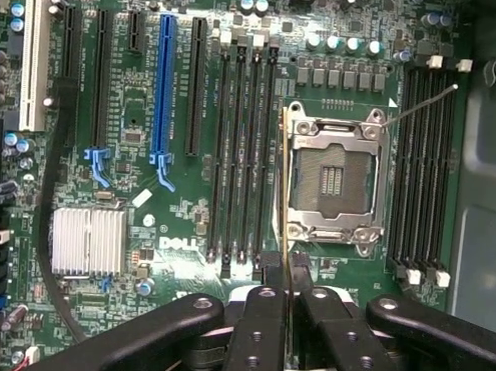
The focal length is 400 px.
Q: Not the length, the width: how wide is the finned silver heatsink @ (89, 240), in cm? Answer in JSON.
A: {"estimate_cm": 4.6}
